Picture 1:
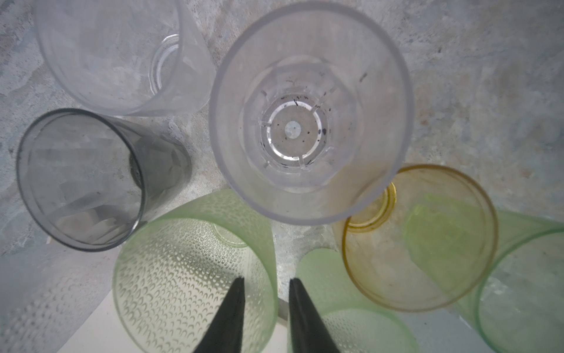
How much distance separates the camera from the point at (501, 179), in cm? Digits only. 16.5
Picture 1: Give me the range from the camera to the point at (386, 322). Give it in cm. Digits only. 10.5
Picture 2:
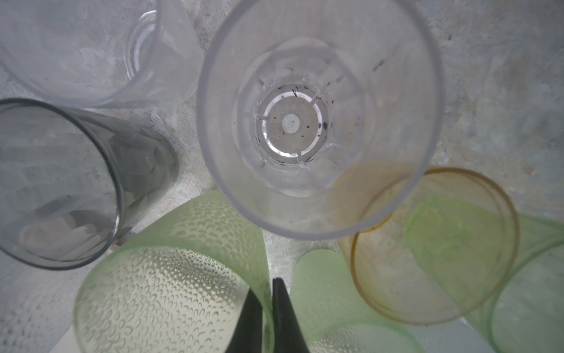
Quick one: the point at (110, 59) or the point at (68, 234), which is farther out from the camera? point at (110, 59)
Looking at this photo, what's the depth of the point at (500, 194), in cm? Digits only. 8.3
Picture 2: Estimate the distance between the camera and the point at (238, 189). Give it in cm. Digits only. 7.8
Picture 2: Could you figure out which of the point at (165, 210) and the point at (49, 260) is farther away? point at (165, 210)
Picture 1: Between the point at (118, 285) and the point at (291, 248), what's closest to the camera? point at (118, 285)
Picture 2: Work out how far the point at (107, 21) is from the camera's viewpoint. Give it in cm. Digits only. 14.4
